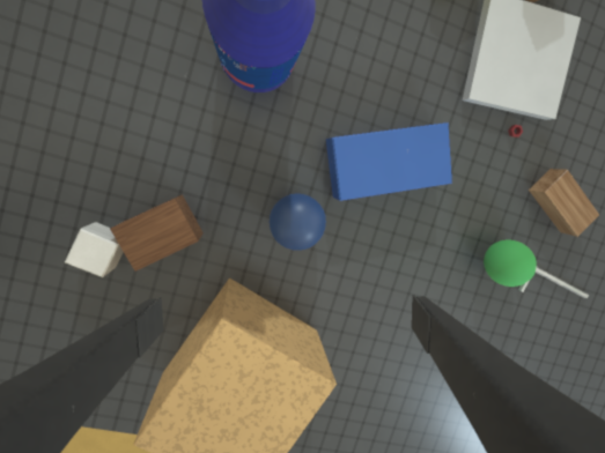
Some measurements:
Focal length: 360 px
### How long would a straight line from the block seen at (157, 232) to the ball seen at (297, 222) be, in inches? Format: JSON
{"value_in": 3.8}

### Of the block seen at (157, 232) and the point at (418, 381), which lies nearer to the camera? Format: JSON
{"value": "block seen at (157, 232)"}

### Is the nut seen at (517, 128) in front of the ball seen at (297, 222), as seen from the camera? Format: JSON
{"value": false}

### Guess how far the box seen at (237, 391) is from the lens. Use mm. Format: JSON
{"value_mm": 231}

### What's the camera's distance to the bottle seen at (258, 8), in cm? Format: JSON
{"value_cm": 14.6}

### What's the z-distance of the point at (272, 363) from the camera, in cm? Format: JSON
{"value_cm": 23.0}

